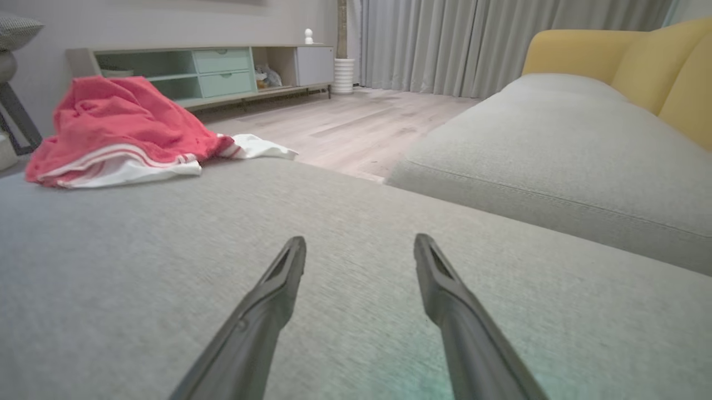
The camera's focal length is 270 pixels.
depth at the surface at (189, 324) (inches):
4.9
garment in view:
yes
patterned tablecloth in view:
no
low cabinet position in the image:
(212, 70)
